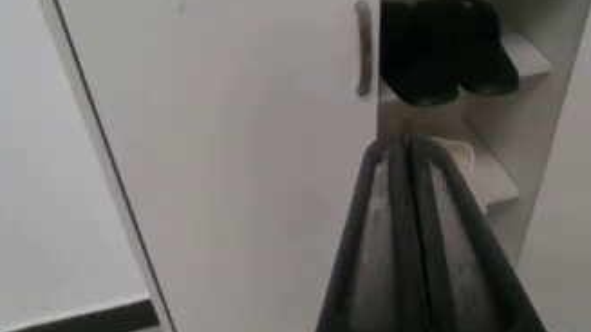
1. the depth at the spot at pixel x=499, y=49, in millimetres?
580 millimetres
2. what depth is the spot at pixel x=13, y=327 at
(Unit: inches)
35.1 inches
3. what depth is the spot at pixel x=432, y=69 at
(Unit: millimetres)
559 millimetres
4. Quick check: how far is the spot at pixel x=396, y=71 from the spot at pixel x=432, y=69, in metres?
0.036 metres
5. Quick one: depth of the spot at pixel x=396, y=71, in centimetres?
55.7 centimetres
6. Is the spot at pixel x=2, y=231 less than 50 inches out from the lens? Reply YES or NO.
YES
